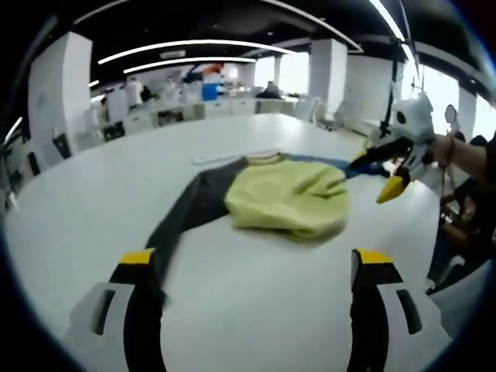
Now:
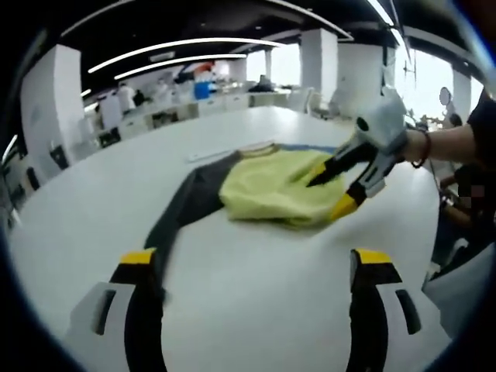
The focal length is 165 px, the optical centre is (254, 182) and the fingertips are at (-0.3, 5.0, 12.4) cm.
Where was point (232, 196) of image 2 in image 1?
[237, 203]
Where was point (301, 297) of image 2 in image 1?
[302, 306]
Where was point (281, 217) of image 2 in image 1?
[286, 228]
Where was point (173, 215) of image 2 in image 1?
[177, 218]
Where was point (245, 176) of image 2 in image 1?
[251, 184]
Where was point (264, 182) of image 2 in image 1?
[270, 191]
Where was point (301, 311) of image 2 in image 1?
[302, 319]
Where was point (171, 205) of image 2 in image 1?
[175, 208]
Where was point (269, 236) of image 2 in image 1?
[273, 246]
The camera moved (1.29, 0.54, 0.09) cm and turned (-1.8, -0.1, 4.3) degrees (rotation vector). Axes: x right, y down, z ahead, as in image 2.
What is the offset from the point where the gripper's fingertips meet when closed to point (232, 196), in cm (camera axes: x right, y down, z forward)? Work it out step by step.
Same point in image 1: (237, 203)
Lens distortion: small
With the camera's turn undone = (237, 203) rotated by (1.8, 0.1, -4.3) degrees = (239, 199)
Disparity in x = 239 - 232 = 7 px, too small to triangulate
Estimated depth ≈ 28.6 cm
Right of the camera = (x - centre x) * depth / focal length = (232 - 254) * 28.6 / 165 = -3.8 cm
Down from the camera = (y - centre y) * depth / focal length = (196 - 182) * 28.6 / 165 = 2.4 cm
Offset = (right, down, depth) - fingertips = (-3.8, 2.4, 28.6) - (-0.3, 5.0, 12.4) = (-3.5, -2.6, 16.2) cm
If I closed now, would that point be between the fingertips? no
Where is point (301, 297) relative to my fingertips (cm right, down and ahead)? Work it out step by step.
Same point in image 1: (302, 306)
Lens distortion: too large to triangulate
Estimated depth ≈ 15.4 cm
Right of the camera ≈ 5.6 cm
Down from the camera ≈ 13.5 cm
Offset = (right, down, depth) - fingertips = (5.6, 13.5, 15.4) - (-0.3, 5.0, 12.4) = (5.9, 8.5, 3.0) cm
If I closed now, would that point be between the fingertips? no
